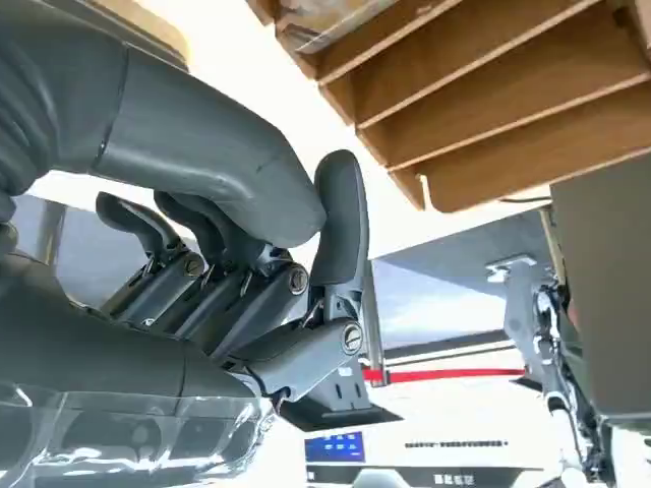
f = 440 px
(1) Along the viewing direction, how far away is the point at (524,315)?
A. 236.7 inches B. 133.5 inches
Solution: B
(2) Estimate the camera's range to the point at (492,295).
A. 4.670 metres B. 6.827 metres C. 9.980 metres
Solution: A
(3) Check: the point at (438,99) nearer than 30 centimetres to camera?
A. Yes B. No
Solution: A
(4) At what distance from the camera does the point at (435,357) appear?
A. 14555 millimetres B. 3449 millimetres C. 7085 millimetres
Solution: C
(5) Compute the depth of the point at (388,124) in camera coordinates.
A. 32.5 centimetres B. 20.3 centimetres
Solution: B
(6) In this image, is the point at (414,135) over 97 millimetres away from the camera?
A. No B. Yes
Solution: B
